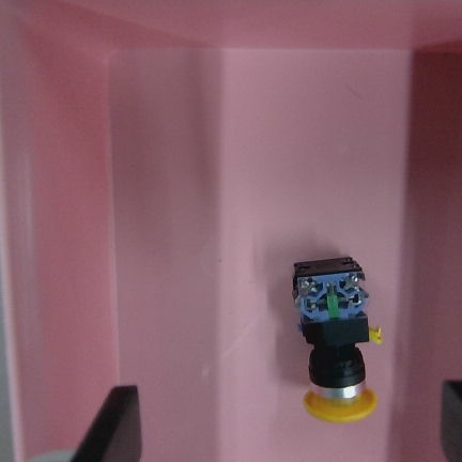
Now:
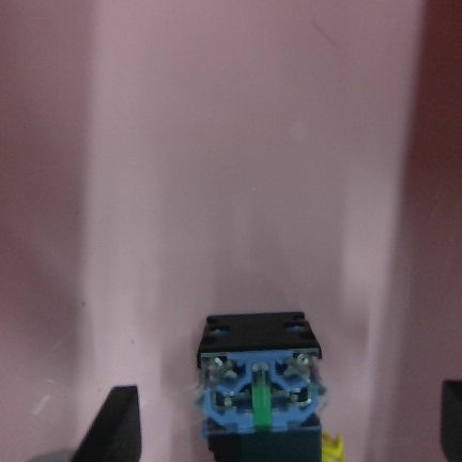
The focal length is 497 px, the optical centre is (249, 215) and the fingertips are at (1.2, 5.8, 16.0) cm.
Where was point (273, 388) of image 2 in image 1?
[339, 295]
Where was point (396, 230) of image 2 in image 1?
[404, 205]
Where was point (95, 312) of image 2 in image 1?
[227, 266]
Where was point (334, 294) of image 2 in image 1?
[369, 245]
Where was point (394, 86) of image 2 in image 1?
[397, 119]
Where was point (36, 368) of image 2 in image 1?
[193, 301]
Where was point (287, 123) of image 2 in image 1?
[336, 145]
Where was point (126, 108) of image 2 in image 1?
[241, 146]
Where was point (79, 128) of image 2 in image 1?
[215, 161]
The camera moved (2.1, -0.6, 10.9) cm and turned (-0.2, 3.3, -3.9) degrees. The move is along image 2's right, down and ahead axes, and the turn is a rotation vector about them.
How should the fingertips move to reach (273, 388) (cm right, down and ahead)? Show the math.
In image 1: (339, 295)
Lens distortion: small
With the camera's turn undone = (339, 295) rotated by (0.2, -3.3, 3.9) degrees = (304, 297)
Shift in y = 297 - 388 = -91 px
Pixels from centre = 297 - 215 = 82 px
Depth = (focal length × move down - pixels from centre × move ahead) / shift = (497 × (-0.6) - 82 × 10.9) / (-91) = (-298.2 - 893.8) / (-91) = -1192 / (-91) = 13.1 cm
Right of the camera = (x - centre x) × depth / focal length = (273 - 249) × 13.1 / 497 = 0.6 cm
Down from the camera = (y - centre y) × depth / focal length = (388 - 215) × 13.1 / 497 = 4.6 cm
From the fingertips = (right, down, depth) - fingertips = (0.6, 4.6, 13.1) - (1.2, 5.8, 16.0) = (-0.6, -1.2, -2.9) cm
Between the fingers? maybe
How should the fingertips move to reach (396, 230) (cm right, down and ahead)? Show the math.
In image 1: (404, 205)
Lens distortion: small, but there's too little parallax to triangulate reliably
Depth by eye ≈ 16.0 cm
Right of the camera = (x - centre x) × depth / focal length = (396 - 249) × 16.0 / 497 = 4.7 cm
Down from the camera = (y - centre y) × depth / focal length = (230 - 215) × 16.0 / 497 = 0.5 cm
From the fingertips = (right, down, depth) - fingertips = (4.7, 0.5, 16.0) - (1.2, 5.8, 16.0) = (3.5, -5.3, 0.0) cm
Between the fingers? no
